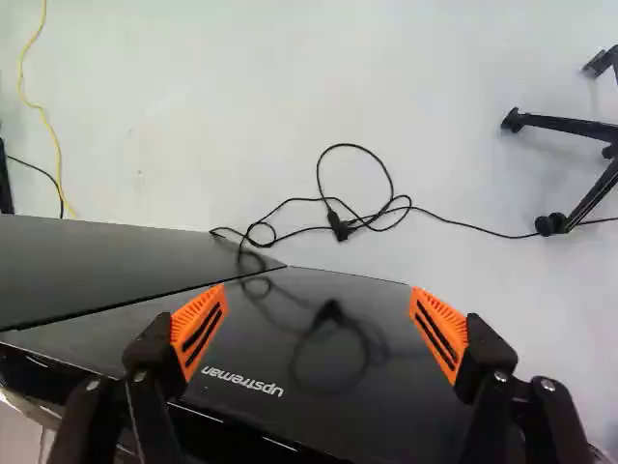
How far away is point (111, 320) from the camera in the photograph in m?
0.260

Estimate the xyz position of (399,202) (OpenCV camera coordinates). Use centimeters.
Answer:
(31.1, -15.4, 88.1)

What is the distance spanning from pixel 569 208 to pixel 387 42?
2.958ft

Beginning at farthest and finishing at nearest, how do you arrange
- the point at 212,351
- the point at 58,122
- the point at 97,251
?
the point at 58,122 → the point at 97,251 → the point at 212,351

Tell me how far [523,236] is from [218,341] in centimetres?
99.6

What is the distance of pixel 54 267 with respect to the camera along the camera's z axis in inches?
12.72

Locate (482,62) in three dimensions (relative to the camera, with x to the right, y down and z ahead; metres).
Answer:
(0.601, -0.662, 0.820)

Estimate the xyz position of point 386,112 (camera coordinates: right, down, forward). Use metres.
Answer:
(0.268, -0.509, 0.895)

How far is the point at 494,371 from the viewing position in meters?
0.106

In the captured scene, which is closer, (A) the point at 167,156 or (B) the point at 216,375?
(B) the point at 216,375

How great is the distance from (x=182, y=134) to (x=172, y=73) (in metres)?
0.331

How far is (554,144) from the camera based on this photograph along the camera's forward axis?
77.2 centimetres

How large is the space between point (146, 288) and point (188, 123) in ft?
3.405

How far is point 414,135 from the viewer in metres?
0.872

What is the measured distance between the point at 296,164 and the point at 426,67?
2.019 feet

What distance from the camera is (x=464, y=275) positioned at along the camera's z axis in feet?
2.712

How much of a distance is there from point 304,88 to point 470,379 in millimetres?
1130

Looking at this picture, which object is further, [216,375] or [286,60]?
[286,60]

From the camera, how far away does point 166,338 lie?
0.119m

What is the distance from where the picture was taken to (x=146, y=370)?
0.339 ft

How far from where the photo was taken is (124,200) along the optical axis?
3.902ft

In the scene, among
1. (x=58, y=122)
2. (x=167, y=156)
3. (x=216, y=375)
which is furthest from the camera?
(x=58, y=122)
